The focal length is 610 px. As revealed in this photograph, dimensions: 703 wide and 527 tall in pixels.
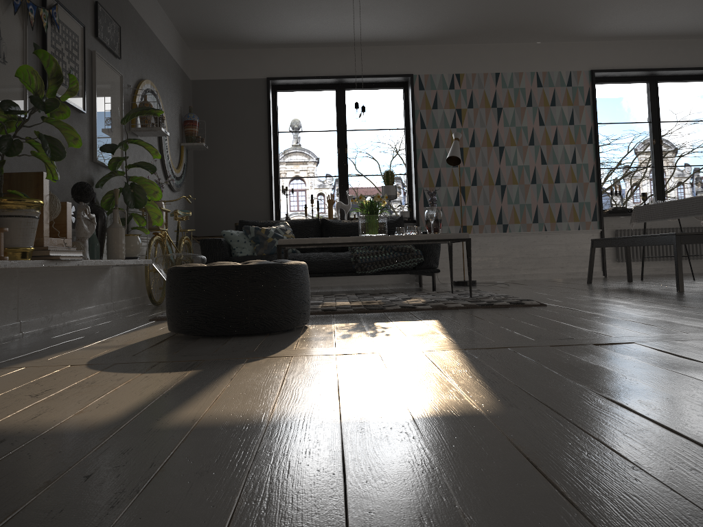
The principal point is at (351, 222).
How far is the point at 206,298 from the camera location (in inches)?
110

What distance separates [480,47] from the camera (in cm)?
770

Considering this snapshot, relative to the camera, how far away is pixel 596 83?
7.93 metres

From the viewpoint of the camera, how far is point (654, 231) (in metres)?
7.83

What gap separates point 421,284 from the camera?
21.8ft

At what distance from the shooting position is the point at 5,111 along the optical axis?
2.56m

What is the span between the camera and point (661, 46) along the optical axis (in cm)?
778

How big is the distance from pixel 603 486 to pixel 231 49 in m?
7.39

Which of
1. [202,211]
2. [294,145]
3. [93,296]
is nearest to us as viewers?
[93,296]

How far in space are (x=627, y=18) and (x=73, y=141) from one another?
638cm

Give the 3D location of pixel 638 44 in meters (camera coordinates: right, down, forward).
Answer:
(3.67, -2.27, 7.77)

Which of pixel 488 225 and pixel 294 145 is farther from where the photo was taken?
pixel 294 145

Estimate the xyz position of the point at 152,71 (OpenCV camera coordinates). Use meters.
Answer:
(-1.92, -1.46, 5.85)

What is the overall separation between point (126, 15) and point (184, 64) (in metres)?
2.08

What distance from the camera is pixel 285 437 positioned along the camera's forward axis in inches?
47.2

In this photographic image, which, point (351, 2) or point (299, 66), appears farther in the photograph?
point (299, 66)

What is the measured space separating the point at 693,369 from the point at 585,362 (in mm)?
292

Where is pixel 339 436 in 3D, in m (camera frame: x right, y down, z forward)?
(-0.02, 0.42, 1.19)

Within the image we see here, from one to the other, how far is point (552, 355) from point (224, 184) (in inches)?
235

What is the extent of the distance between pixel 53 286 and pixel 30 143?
1.10 m

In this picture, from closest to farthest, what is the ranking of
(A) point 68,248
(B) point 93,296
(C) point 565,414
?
(C) point 565,414, (A) point 68,248, (B) point 93,296

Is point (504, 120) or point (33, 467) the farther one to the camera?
point (504, 120)

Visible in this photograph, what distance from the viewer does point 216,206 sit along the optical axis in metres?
7.46
